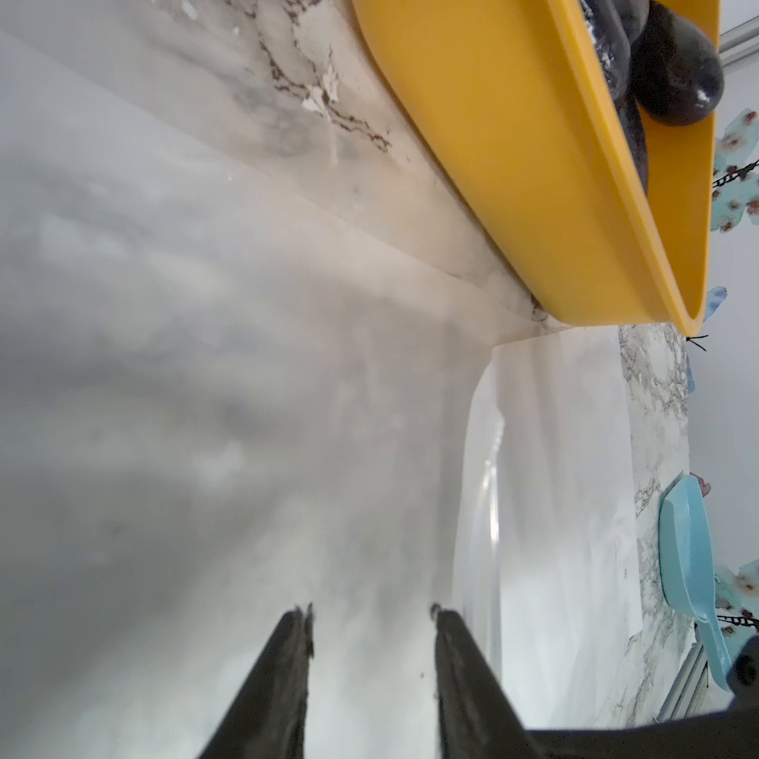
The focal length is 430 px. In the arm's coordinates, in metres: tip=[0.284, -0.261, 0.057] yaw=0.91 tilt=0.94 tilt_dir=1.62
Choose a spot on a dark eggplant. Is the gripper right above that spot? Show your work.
Dark eggplant: pixel (677, 64)
Going straight down, the gripper lands at: (263, 581)
Gap right in the image ≈ 0.240 m
Gap up in the image ≈ 0.249 m
Image right, in the arm's axes = (cos(yaw), sin(yaw)) = (cos(0.91), sin(0.91)) = (0.614, 0.790)
Image up, in the arm's axes = (-sin(yaw), cos(yaw)) = (-0.790, 0.614)
Move = gap right × image right + gap up × image up = 0.240 × (0.614, 0.790) + 0.249 × (-0.790, 0.614) = (-0.049, 0.342) m
New position = tip + move = (0.284, -0.261) + (-0.049, 0.342) = (0.235, 0.081) m
Length of the move = √((-0.049)² + 0.342²) = 0.345 m
Lined up (within 0.02 m)? 0.345 ≥ 0.02, so no
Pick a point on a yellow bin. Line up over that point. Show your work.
Yellow bin: pixel (487, 67)
Going straight down, the gripper lands at: (263, 581)
Gap right in the image ≈ 0.047 m
Gap up in the image ≈ 0.148 m
Image right, in the arm's axes = (cos(yaw), sin(yaw)) = (cos(0.91), sin(0.91)) = (0.614, 0.790)
Image up, in the arm's axes = (-sin(yaw), cos(yaw)) = (-0.790, 0.614)
Move = gap right × image right + gap up × image up = 0.047 × (0.614, 0.790) + 0.148 × (-0.790, 0.614) = (-0.088, 0.128) m
New position = tip + move = (0.284, -0.261) + (-0.088, 0.128) = (0.196, -0.133) m
Length of the move = √((-0.088)² + 0.128²) = 0.155 m
Lined up before the move (within 0.02 m)? 0.155 ≥ 0.02, so no
